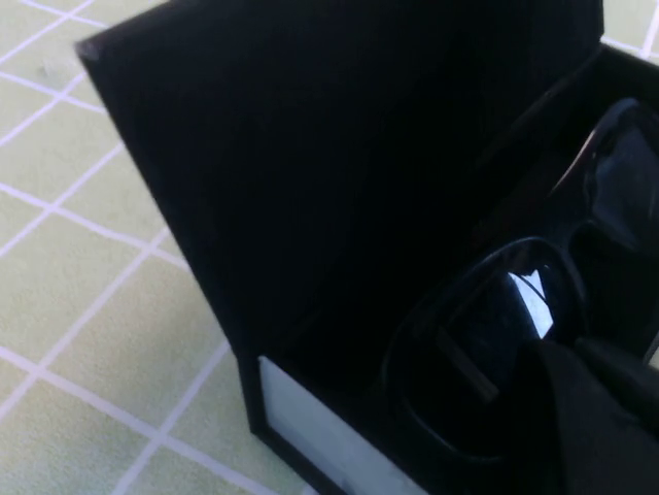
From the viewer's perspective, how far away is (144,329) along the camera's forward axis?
173 mm

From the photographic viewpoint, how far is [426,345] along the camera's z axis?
12.7 cm

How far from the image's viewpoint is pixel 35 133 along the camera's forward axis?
227 mm

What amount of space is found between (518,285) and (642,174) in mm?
64

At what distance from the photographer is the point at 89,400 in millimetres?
160

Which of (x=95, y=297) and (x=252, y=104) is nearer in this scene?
(x=252, y=104)

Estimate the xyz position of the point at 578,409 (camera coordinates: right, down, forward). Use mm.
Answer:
(33, 20, 82)

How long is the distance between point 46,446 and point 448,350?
0.327 ft

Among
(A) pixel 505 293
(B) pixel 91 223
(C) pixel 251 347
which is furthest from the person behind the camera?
(B) pixel 91 223

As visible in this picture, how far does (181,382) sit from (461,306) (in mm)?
77

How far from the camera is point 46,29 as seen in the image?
0.27 metres

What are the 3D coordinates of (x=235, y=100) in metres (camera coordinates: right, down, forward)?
(-0.013, -0.022, 0.089)

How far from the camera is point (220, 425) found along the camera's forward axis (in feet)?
0.51

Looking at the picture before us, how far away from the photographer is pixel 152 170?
8.3cm

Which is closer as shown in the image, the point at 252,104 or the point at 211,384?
the point at 252,104

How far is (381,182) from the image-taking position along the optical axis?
0.13 meters
